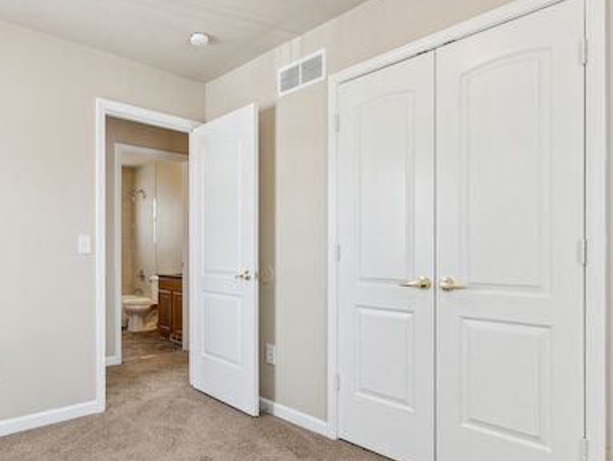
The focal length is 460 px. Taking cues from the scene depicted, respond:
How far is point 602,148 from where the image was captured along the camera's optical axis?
1.91 meters

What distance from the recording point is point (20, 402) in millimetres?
2559

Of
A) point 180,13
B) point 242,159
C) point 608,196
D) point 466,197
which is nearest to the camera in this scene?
point 608,196

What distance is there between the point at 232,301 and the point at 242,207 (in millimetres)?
675

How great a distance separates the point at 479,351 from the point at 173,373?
9.06ft

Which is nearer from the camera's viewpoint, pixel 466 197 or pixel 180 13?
pixel 466 197

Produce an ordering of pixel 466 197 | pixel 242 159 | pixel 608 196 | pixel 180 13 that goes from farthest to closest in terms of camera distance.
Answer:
pixel 242 159 > pixel 180 13 > pixel 466 197 > pixel 608 196

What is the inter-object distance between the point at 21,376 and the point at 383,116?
2626mm

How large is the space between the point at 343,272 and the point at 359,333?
0.35 meters

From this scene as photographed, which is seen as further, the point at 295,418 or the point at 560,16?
the point at 295,418

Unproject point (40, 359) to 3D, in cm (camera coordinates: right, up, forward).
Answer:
(-170, -82, 268)

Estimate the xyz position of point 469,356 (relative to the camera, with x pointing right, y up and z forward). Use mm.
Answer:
(725, -584, 2215)

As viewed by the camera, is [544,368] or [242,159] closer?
[544,368]

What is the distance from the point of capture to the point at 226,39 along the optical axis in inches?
119

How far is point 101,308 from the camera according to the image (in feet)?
9.80

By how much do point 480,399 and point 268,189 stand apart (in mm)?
1829

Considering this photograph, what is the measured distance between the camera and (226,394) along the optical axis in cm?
322

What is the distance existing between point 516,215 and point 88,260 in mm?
2513

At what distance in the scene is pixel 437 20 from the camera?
2.44m

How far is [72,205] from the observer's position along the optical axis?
2.89 metres

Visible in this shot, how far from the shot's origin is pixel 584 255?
1926 mm

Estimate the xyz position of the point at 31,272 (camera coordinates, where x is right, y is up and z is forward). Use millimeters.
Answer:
(-1737, -266, 2663)

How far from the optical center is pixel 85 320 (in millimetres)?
2911
